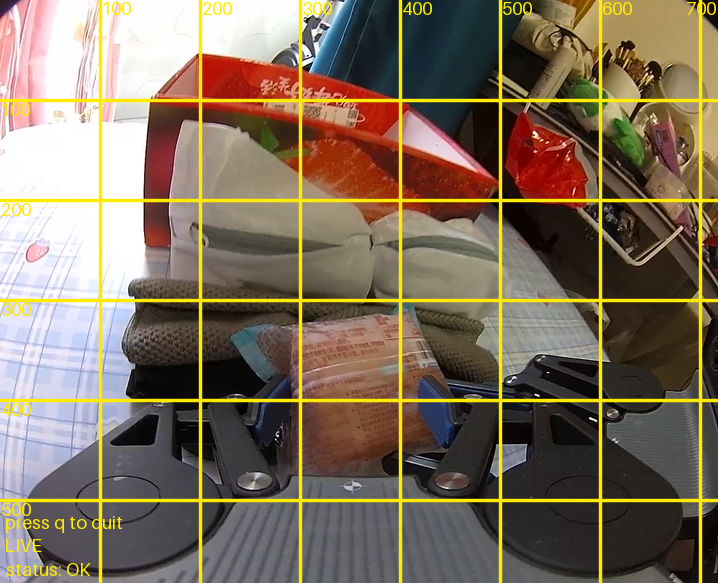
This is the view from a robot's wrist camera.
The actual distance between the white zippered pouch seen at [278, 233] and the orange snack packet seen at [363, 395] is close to 4.1 inches.
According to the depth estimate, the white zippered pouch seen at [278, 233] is 7.5 inches from the camera.
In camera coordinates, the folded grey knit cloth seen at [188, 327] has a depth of 6.9 inches.
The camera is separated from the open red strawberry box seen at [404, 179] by 10.1 inches.
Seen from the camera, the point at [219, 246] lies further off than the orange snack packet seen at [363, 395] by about 1.6 inches.
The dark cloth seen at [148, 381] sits 6.4 inches from the camera.
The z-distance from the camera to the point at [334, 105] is 15.4 inches.
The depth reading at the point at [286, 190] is 7.9 inches.
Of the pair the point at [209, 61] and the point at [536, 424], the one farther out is the point at [209, 61].
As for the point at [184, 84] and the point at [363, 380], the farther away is the point at [184, 84].
